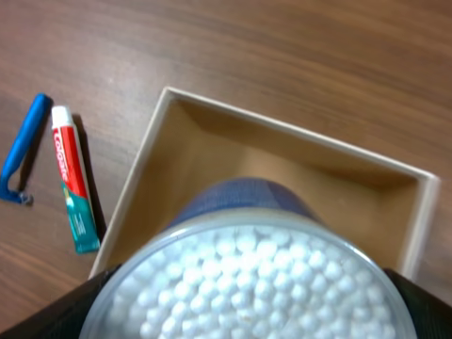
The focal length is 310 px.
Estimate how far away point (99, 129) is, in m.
0.313
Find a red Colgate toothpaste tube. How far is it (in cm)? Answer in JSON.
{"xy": [67, 145], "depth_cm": 29.1}
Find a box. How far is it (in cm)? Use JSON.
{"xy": [211, 142], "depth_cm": 30.2}
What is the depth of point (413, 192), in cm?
20.4
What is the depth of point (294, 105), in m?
0.305
